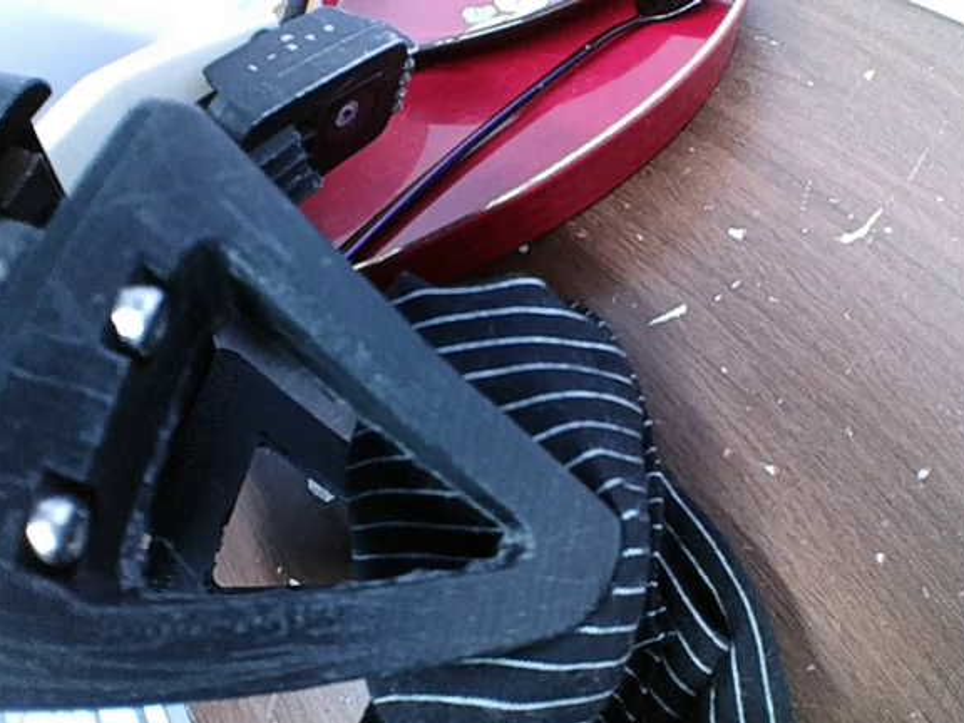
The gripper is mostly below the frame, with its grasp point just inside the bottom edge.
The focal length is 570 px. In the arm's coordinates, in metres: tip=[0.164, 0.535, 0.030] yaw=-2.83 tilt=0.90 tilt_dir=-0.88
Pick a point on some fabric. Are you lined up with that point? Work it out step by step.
Fabric: pixel (658, 702)
Going straight down, the gripper lands at: (513, 691)
Offset right in the image ≈ 0.032 m
Offset up in the image ≈ -0.003 m
Image right, in the arm's axes = (cos(yaw), sin(yaw)) = (cos(-2.83), sin(-2.83)) = (-0.952, -0.307)
Image up, in the arm's axes = (-sin(yaw), cos(yaw)) = (0.307, -0.952)
Move = offset right × image right + offset up × image up = 0.032 × (-0.952, -0.307) + (-0.003) × (0.307, -0.952) = (-0.031, -0.007) m
Target = tip + move = (0.164, 0.535) + (-0.031, -0.007) = (0.133, 0.528) m
Length of the move = √((-0.031)² + (-0.007)²) = 0.032 m
Lined up (within 0.02 m)? 0.032 ≥ 0.02, so no
